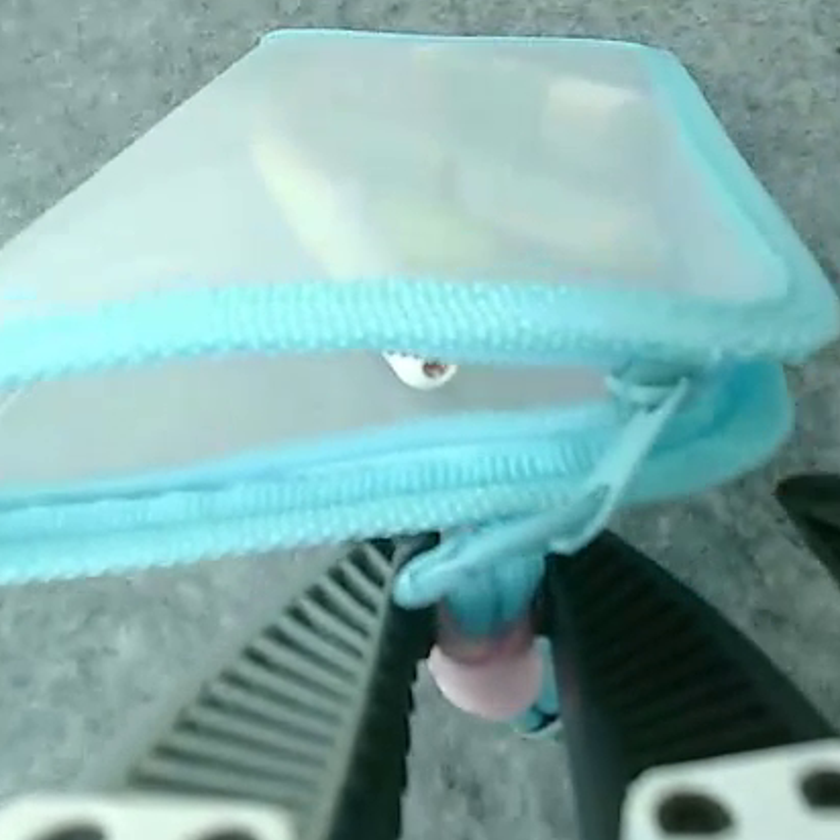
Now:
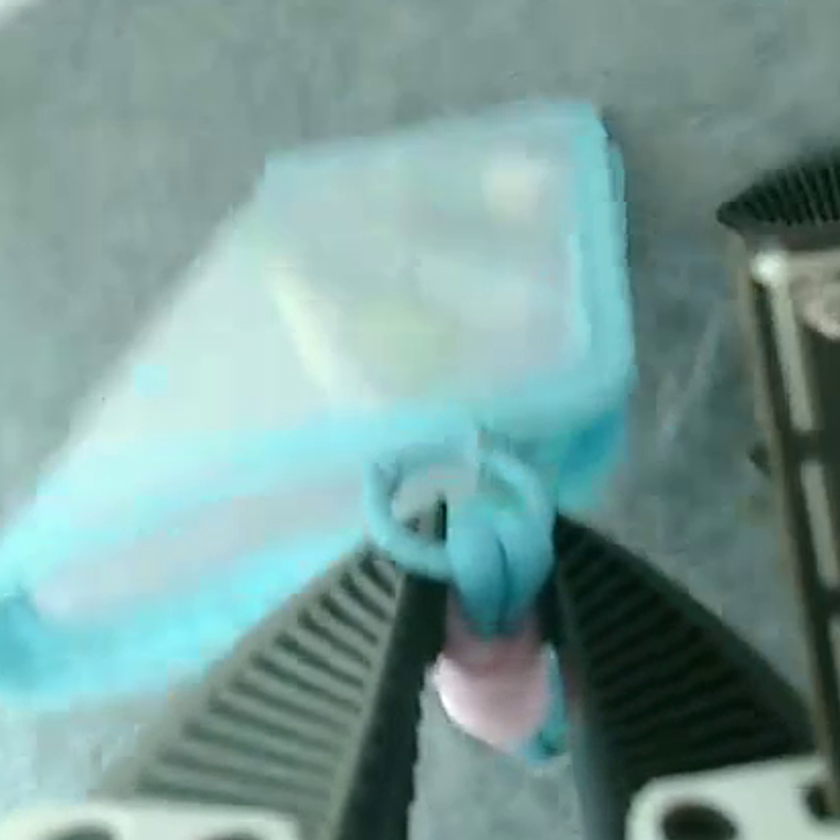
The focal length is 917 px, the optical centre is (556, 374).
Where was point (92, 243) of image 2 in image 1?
[19, 81]
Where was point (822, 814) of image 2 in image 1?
on the gripper
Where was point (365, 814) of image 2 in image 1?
on the gripper
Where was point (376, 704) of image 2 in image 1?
on the gripper
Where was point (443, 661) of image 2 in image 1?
on the gripper
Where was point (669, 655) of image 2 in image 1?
on the gripper
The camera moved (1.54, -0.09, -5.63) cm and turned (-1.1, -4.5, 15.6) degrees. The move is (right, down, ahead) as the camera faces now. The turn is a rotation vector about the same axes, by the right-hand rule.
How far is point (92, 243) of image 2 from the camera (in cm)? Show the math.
In image 1: (19, 81)
Lens distortion: small
With the camera's turn undone = (19, 81) rotated by (1.1, 4.5, -15.6) degrees = (51, 215)
Disparity in x = 51 - 92 = -41 px
Pixels from centre = 51 - 556 = -505 px
Depth = (focal length × move right - pixels from centre × move ahead) / disparity = (917 × 1.54 - (-505) × (-5.63)) / (-41) = (1412.18 - 2843.15) / (-41) = -1430.97 / (-41) = 34.9 cm
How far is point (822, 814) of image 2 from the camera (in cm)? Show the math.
In image 1: it moves with the camera, so can't triangulate
Estimated depth ≈ 7.3 cm
